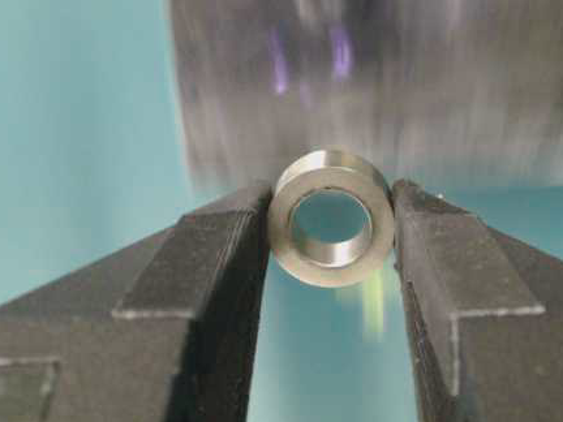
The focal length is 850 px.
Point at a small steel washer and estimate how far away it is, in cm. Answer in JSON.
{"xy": [330, 270], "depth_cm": 16.2}
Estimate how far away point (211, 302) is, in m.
0.105
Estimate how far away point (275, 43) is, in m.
0.218
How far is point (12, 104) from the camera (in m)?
0.252
